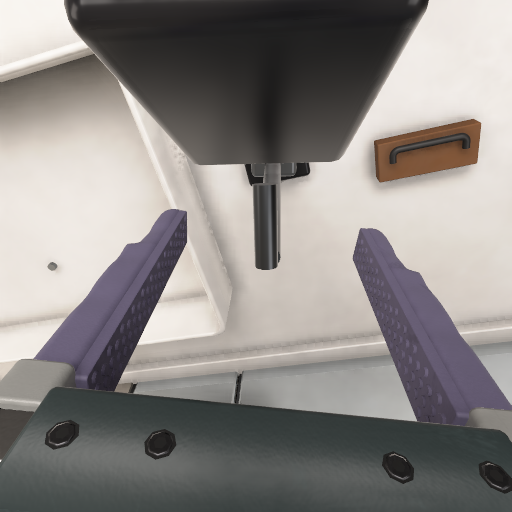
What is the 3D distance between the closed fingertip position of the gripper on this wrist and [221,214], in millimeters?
456

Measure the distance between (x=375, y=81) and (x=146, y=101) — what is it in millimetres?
102

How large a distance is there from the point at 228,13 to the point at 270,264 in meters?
0.177

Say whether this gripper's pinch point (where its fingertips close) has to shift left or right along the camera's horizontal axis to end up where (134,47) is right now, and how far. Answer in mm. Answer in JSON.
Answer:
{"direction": "left", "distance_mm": 50}

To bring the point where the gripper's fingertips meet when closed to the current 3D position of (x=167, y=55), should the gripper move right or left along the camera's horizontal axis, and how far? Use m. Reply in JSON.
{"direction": "left", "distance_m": 0.040}

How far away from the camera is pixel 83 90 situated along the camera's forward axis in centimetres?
51.3

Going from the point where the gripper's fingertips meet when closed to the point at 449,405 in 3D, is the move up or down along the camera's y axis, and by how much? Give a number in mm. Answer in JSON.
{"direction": "down", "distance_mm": 44}

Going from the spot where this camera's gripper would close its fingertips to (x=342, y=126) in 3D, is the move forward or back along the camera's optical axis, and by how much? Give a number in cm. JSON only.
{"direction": "forward", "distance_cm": 2.5}

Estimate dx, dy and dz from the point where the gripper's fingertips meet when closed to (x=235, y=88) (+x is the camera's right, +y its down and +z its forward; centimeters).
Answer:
(-1.6, -6.2, -1.7)

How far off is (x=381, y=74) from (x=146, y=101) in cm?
10.4

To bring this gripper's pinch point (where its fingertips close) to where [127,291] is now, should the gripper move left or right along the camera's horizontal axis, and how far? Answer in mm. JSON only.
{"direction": "left", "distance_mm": 46}

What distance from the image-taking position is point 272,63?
0.132 meters

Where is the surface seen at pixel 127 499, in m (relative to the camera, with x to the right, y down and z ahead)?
(-0.017, 0.033, 0.047)

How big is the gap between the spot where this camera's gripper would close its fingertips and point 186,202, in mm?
384

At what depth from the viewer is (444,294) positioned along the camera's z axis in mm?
683

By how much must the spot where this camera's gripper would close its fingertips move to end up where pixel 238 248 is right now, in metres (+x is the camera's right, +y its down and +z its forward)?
(-0.040, -0.004, 0.484)

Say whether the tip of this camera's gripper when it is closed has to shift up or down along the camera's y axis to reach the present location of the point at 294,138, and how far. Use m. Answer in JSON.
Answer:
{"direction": "up", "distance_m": 0.061}

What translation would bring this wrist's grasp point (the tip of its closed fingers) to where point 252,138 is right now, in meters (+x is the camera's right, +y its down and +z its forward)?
(-0.010, -0.061, 0.043)

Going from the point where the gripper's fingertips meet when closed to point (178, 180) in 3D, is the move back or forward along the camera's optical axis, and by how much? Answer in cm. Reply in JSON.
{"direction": "forward", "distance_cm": 34.3}

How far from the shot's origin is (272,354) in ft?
2.553
